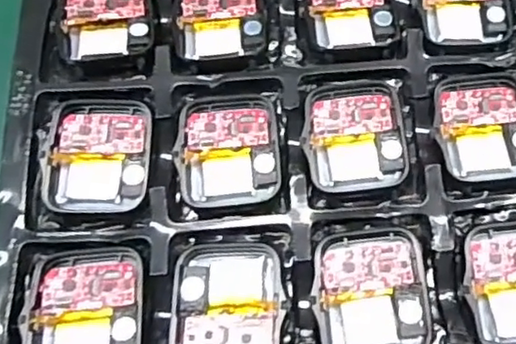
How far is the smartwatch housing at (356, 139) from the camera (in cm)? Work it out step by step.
Edges: (355, 86), (355, 193)
True span ≈ 4.1 cm
Apparent span = 193 - 86 = 107 px
Focal length ≈ 590 px
Depth = focal length × true span / apparent span = 590 × 4.1 / 107 = 22.6 cm
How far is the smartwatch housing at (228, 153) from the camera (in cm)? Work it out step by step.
Edges: (228, 100), (228, 207)
True span ≈ 4.0 cm
Apparent span = 207 - 100 = 107 px
Depth = focal length × true span / apparent span = 590 × 4.0 / 107 = 22.1 cm
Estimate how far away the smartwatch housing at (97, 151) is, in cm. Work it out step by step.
Edges: (97, 104), (97, 213)
True span ≈ 4.0 cm
Apparent span = 213 - 104 = 109 px
Depth = focal length × true span / apparent span = 590 × 4.0 / 109 = 21.7 cm
